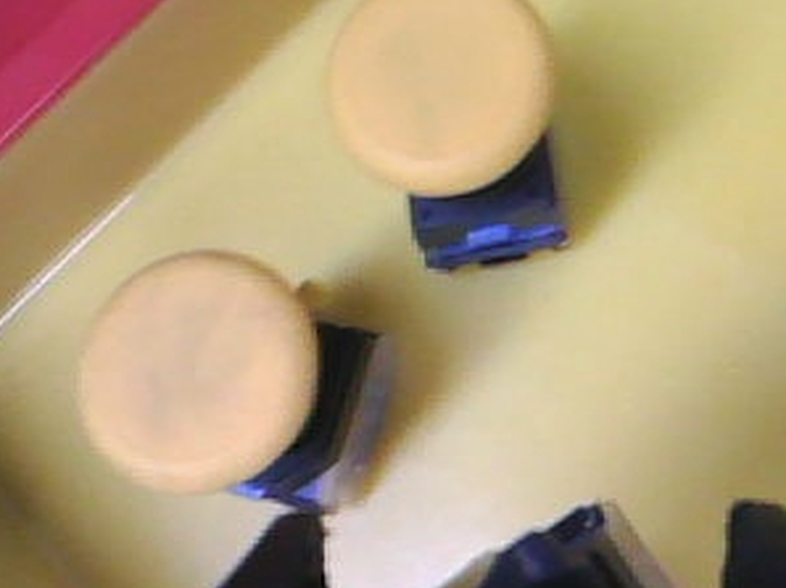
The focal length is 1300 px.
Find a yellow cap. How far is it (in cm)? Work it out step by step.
Pixel: (441, 75)
Edge pixels: (331, 81), (552, 81)
Apparent size = 552 - 331 = 221 px
Real size ≈ 3.6 cm
Distance = focal length · real size / apparent size = 1300 · 3.6 / 221 = 21.2 cm
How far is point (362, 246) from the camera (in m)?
0.285
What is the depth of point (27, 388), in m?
0.286
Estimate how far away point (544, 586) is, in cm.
11.5
